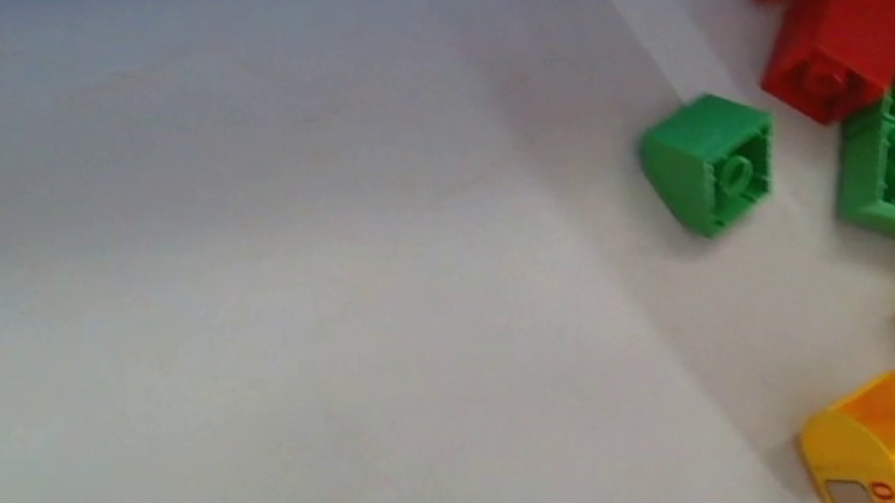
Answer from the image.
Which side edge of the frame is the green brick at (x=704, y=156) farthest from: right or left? left
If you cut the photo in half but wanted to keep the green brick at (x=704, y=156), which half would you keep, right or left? right
